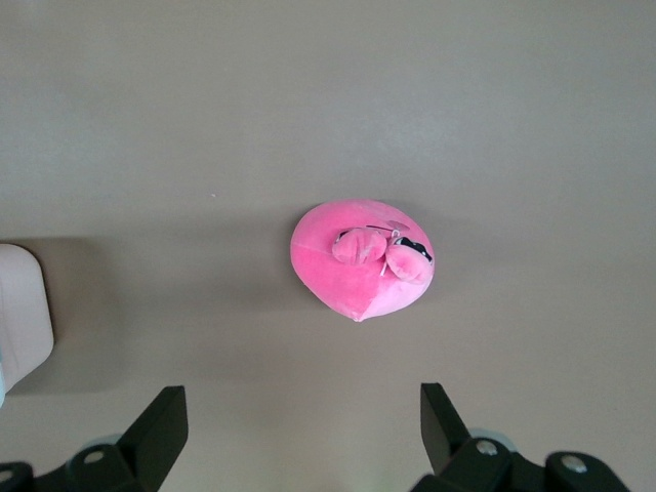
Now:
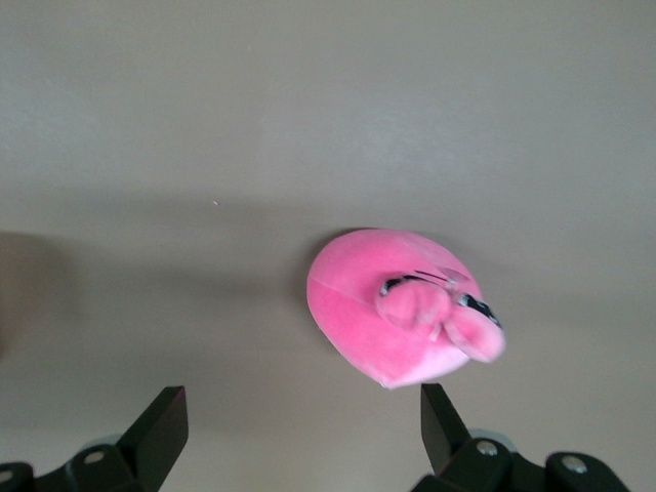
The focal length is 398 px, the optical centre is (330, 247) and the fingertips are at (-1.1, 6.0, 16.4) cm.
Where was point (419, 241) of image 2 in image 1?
[373, 204]
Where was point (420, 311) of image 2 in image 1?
[360, 248]
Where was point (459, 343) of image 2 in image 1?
[397, 272]
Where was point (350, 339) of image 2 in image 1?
[322, 284]
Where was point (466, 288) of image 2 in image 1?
[405, 234]
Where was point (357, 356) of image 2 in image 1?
[330, 297]
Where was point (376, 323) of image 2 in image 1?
[339, 267]
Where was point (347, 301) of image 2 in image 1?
[316, 254]
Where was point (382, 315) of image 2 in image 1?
[338, 257]
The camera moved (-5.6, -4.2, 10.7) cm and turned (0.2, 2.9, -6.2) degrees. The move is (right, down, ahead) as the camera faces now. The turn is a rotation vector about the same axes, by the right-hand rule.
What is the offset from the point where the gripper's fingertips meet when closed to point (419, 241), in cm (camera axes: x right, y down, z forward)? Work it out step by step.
Match in image 1: (373, 204)
Lens distortion: small
With the camera's turn undone = (373, 204) rotated by (-0.2, -2.9, 6.2) degrees = (357, 209)
Shift in x = 357 - 419 = -62 px
Pixels from centre = 357 - 330 = 27 px
Depth = (focal length × move right - pixels from centre × move ahead) / shift = (398 × (-5.6) - 27 × 10.7) / (-62) = (-2228.8 - 288.9) / (-62) = -2517.7 / (-62) = 40.6 cm
Right of the camera = (x - centre x) × depth / focal length = (419 - 330) × 40.6 / 398 = 9.1 cm
Down from the camera = (y - centre y) × depth / focal length = (241 - 247) × 40.6 / 398 = -0.6 cm
Offset = (right, down, depth) - fingertips = (9.1, -0.6, 40.6) - (-1.1, 6.0, 16.4) = (10.2, -6.6, 24.2) cm
If I closed now, would that point be between the fingertips? no
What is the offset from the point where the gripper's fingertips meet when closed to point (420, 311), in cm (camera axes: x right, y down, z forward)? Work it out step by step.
Match in image 1: (360, 248)
Lens distortion: small
With the camera's turn undone = (360, 248) rotated by (-0.2, -2.9, 6.2) degrees = (339, 252)
Shift in x = 339 - 420 = -81 px
Pixels from centre = 339 - 330 = 9 px
Depth = (focal length × move right - pixels from centre × move ahead) / shift = (398 × (-5.6) - 9 × 10.7) / (-81) = (-2228.8 - 96.3) / (-81) = -2325.1 / (-81) = 28.7 cm
Right of the camera = (x - centre x) × depth / focal length = (420 - 330) × 28.7 / 398 = 6.5 cm
Down from the camera = (y - centre y) × depth / focal length = (311 - 247) × 28.7 / 398 = 4.6 cm
Offset = (right, down, depth) - fingertips = (6.5, 4.6, 28.7) - (-1.1, 6.0, 16.4) = (7.6, -1.4, 12.3) cm
If I closed now, would that point be between the fingertips? no
